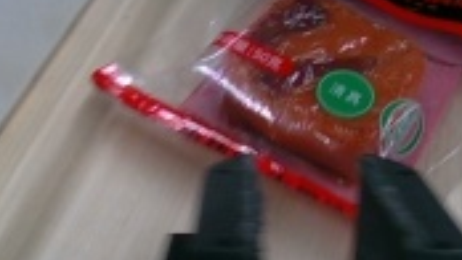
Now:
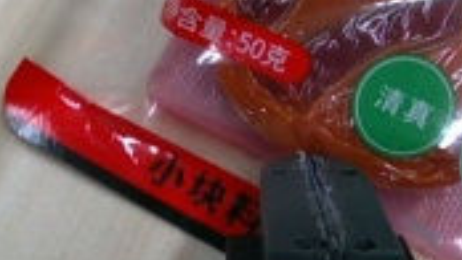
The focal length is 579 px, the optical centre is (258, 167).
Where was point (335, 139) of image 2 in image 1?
[299, 138]
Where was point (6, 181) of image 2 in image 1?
[91, 173]
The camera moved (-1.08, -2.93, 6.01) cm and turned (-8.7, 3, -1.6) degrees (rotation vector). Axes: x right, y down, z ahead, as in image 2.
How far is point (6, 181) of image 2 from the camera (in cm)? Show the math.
Same point in image 1: (91, 173)
Lens distortion: small
Without the rotation = (91, 173) rotated by (8.7, -3, 1.6) degrees = (57, 79)
Disparity in y = 79 - 181 = -102 px
Pixels from centre = 79 - 167 = -88 px
Depth = (focal length * move down - pixels from centre * move ahead) / disparity = (579 * (-2.93) - (-88) * 6.01) / (-102) = (-1696.47 - (-528.88)) / (-102) = -1167.59 / (-102) = 11.4 cm
